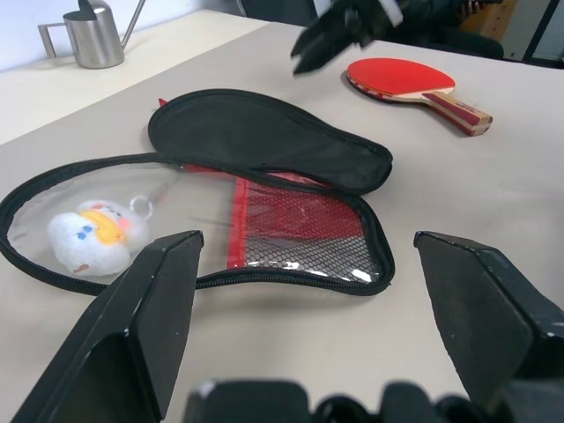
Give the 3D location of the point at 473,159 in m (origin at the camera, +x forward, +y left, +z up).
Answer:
(0.379, -0.215, 0.064)

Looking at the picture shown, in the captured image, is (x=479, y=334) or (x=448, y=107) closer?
(x=479, y=334)

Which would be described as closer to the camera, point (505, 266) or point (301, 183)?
point (505, 266)

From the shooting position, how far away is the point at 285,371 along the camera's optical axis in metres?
0.20

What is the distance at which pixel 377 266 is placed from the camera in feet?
0.82

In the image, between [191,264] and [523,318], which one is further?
[191,264]

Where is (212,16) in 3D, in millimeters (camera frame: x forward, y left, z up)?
(871, 170, 512)

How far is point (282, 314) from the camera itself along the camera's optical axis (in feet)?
0.76

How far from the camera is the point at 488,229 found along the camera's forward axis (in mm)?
294

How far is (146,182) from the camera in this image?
0.33 m

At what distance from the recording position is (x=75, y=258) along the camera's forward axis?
21.9 centimetres

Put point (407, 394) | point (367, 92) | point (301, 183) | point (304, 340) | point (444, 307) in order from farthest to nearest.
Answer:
point (367, 92) > point (301, 183) > point (304, 340) > point (444, 307) > point (407, 394)

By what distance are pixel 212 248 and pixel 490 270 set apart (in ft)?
0.73

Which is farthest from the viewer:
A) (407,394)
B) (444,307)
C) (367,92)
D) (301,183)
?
(367,92)

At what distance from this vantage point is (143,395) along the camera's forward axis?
64mm

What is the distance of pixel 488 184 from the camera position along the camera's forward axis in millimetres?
343

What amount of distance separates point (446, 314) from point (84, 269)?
0.22 meters

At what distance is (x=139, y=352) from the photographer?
0.06 meters

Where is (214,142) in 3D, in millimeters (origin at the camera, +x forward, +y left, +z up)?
(384, 72, 82)

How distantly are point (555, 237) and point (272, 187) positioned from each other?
245 mm

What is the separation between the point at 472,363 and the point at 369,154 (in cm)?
31.3

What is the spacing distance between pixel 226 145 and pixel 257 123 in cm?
6.5

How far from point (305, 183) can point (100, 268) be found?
18.2cm
